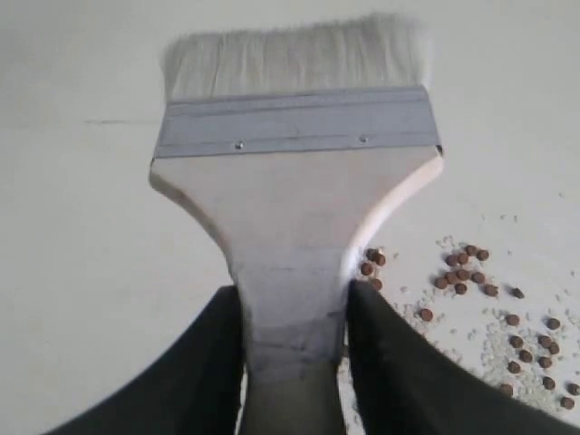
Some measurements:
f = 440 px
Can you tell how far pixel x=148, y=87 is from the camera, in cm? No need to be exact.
About 30 centimetres.
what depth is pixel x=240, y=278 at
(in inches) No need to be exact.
About 4 inches.
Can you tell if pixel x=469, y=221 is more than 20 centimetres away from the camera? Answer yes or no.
Yes.
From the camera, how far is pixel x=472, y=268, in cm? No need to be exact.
About 30 centimetres.
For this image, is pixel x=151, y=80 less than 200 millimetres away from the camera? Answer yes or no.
No.
